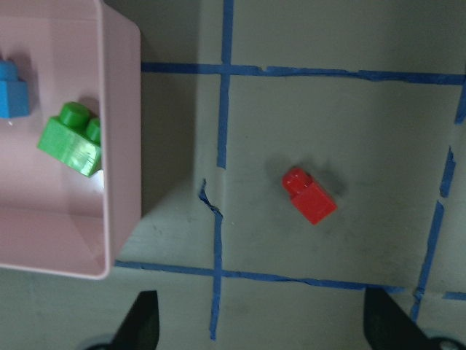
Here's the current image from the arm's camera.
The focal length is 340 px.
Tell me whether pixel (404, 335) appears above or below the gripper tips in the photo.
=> below
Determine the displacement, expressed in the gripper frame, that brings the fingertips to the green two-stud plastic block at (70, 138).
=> 0.179 m to the left; 0.076 m up; 0.186 m forward
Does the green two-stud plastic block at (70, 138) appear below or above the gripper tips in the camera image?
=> above
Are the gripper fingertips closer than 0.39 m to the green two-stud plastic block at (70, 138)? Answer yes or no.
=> yes
